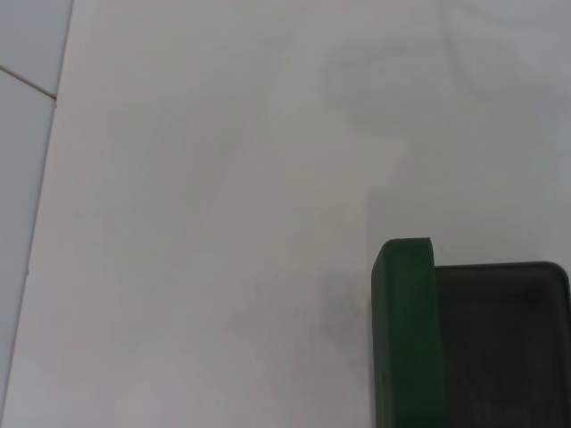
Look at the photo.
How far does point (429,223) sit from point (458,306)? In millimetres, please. Estimated: 46 millimetres.
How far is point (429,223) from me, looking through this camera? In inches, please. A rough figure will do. 11 inches or so.
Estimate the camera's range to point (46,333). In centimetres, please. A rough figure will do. Its depth is about 39 centimetres.
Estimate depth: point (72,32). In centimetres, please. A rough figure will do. Looks like 46 centimetres.
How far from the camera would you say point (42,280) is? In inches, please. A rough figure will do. It's about 16 inches away.
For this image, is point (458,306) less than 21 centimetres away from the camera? no
